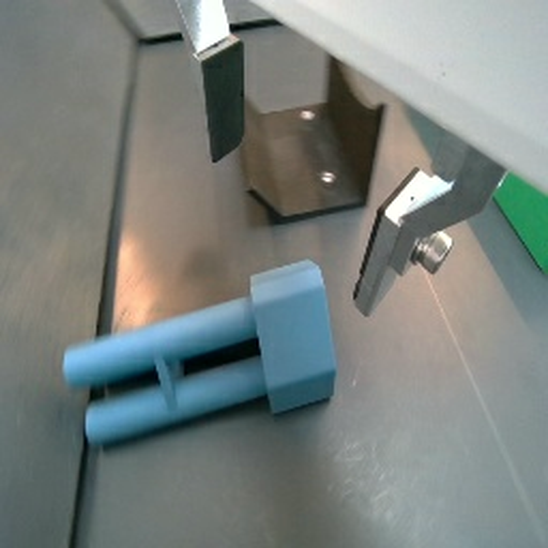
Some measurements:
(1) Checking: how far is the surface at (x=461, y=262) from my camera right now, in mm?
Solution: roughly 265 millimeters
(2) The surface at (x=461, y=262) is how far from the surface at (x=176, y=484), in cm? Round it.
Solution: roughly 24 centimeters
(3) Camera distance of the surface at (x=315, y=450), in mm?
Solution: roughly 203 millimeters
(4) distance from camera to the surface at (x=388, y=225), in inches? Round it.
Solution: roughly 4 inches
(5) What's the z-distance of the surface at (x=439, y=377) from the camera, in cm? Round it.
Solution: roughly 22 centimeters
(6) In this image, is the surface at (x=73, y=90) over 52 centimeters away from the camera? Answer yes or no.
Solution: no
